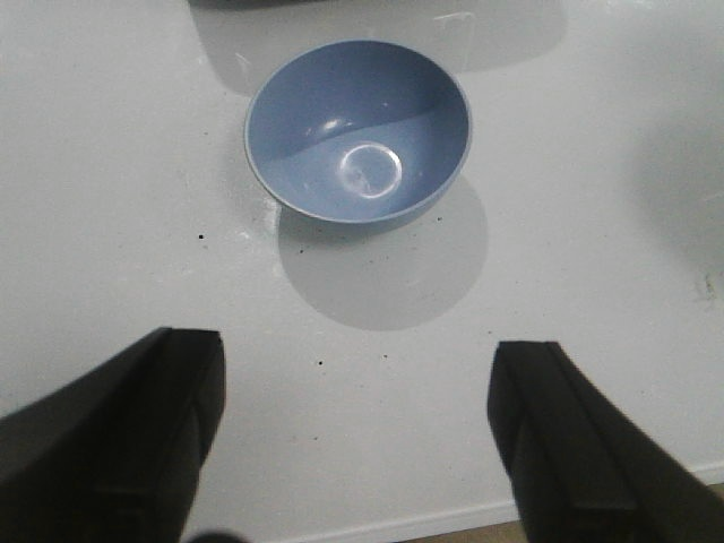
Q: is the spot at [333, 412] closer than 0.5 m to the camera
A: Yes.
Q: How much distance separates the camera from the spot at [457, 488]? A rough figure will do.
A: 0.29 m.
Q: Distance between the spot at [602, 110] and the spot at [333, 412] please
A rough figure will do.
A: 0.28 m.
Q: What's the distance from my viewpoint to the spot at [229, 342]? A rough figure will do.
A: 0.33 m.
